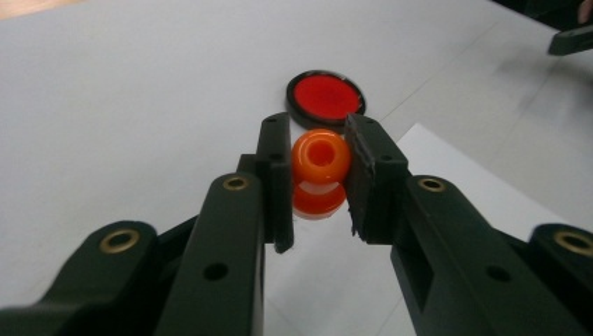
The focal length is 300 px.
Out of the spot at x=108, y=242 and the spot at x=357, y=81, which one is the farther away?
spot at x=357, y=81

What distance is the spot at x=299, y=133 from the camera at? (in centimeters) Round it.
24

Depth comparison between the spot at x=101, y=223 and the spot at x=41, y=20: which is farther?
spot at x=41, y=20

